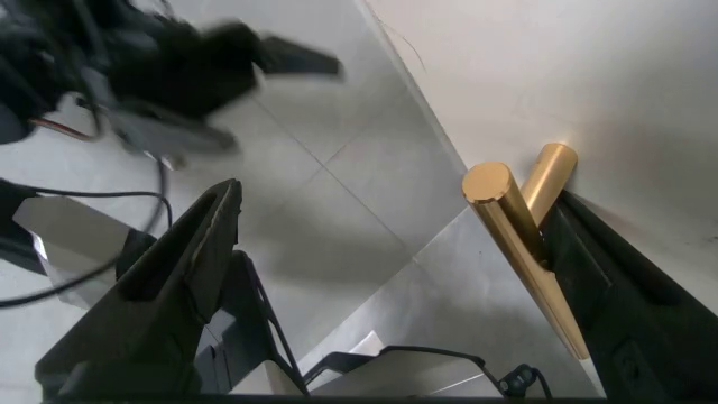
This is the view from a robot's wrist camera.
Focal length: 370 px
* **the surface at 477,144 camera depth (centimeters):** 47
* **estimated 3D distance, the surface at 582,119 to the surface at 548,17 (centimeters):** 8
* **larger camera distance the surface at 487,152 or the surface at 668,242:** surface at 487,152
* **depth at the surface at 662,245 (centimeters):** 27
* **3D dist the surface at 662,245 to the surface at 477,144 (centimeters):** 24
* **camera range to the surface at 548,17 (centimeters):** 22
* **farther from camera (the surface at 582,119 vs the surface at 585,30):** surface at 582,119
* **straight-line distance the surface at 668,242 to the surface at 585,30 (centimeters):** 17
